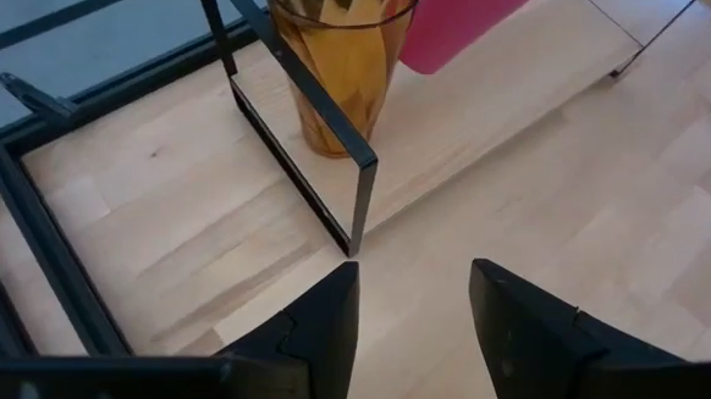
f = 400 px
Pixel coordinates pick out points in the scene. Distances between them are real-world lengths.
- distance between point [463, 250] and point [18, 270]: 38.9 centimeters
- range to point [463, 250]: 37.4 centimeters
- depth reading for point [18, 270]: 33.9 centimeters
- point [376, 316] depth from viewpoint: 34.4 centimeters
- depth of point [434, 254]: 37.0 centimeters
